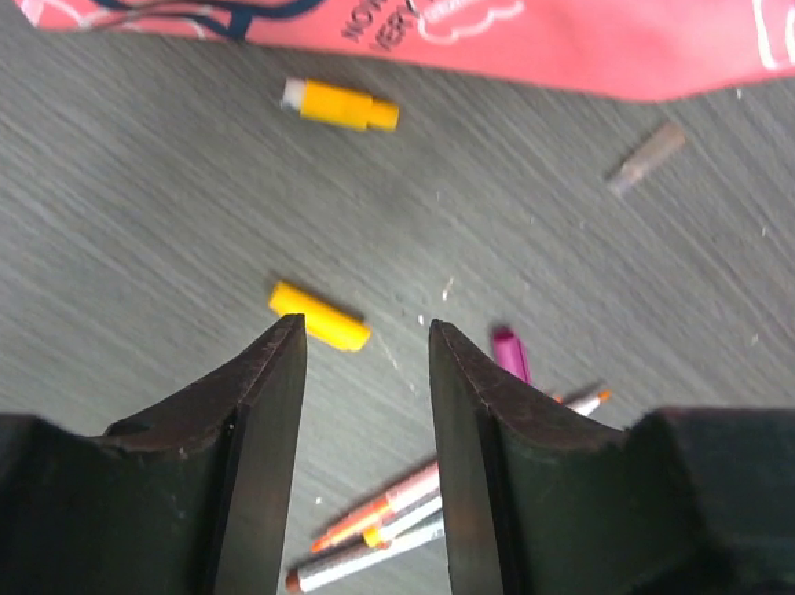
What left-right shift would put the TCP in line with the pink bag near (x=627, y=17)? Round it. 7 cm to the right.
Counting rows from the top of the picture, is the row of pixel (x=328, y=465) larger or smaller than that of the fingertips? Larger.
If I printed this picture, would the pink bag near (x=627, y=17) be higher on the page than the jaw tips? Yes.
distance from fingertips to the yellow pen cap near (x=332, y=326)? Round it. 7 cm.
